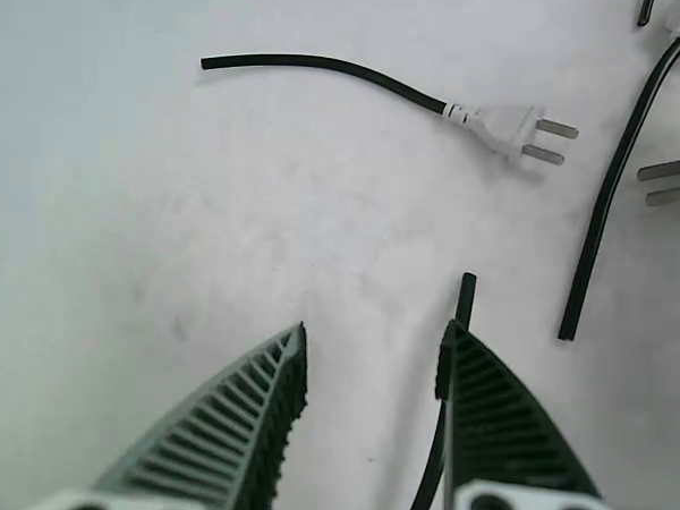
1. distance from camera to the edge plug at (665, 171)?
A) 9.8 cm B) 19.1 cm
B) 19.1 cm
2. At what distance from the camera does the surface at (413, 379) appear?
A) 39.4 cm B) 18.7 cm C) 8.9 cm D) 4.2 cm
B) 18.7 cm
3. Based on this photo, what's the distance between the surface at (490, 402) and the edge plug at (665, 171)?
A) 26.3 cm B) 7.4 cm C) 49.4 cm D) 14.0 cm
D) 14.0 cm
4. Is the surface at (65, 44) out past 15 cm from the camera?
A) Yes B) No
A) Yes
5. Give the depth of the surface at (135, 56) relative to the camera.
A) 28.6 cm B) 57.1 cm C) 14.3 cm D) 7.2 cm
A) 28.6 cm
6. Looking from the camera, how much further away is the surface at (65, 475) than the surface at (490, 402)?
A) 9.9 cm B) 18.0 cm
A) 9.9 cm
